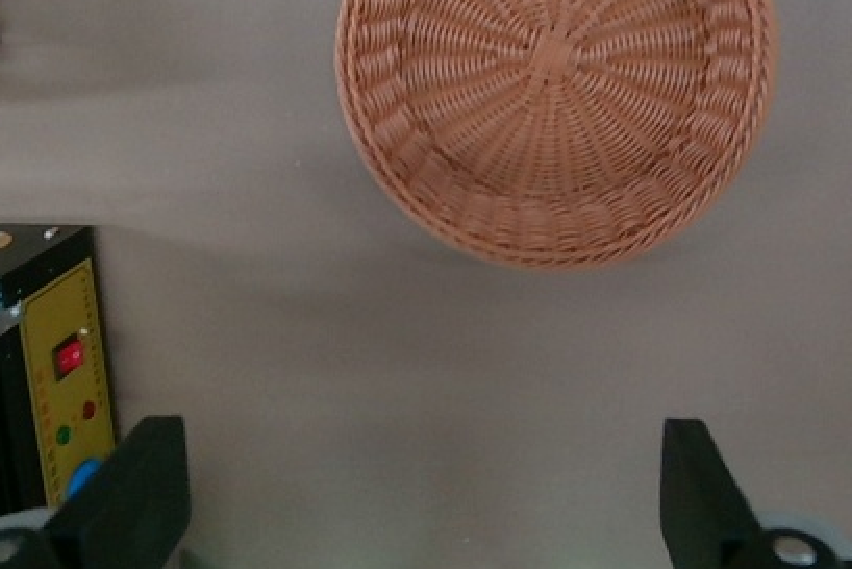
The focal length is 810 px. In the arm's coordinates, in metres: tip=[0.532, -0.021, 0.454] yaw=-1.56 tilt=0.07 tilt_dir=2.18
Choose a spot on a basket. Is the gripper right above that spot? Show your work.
Basket: pixel (559, 48)
Where the gripper would land: (507, 118)
Error right in the image ≈ 0.038 m
Error up in the image ≈ 0.051 m
Image right, in the arm's axes = (cos(yaw), sin(yaw)) = (cos(-1.56), sin(-1.56)) = (0.011, -1.000)
Image up, in the arm's axes = (-sin(yaw), cos(yaw)) = (1.000, 0.011)
Move = error right * image right + error up * image up = 0.038 * (0.011, -1.000) + 0.051 * (1.000, 0.011) = (0.051, -0.037) m
Goal = tip + move = (0.532, -0.021) + (0.051, -0.037) = (0.583, -0.058) m
Length of the move = sqrt(0.051^2 + (-0.037)^2) = 0.063 m
Lined up (within 0.02 m)? 0.063 >= 0.02, so no
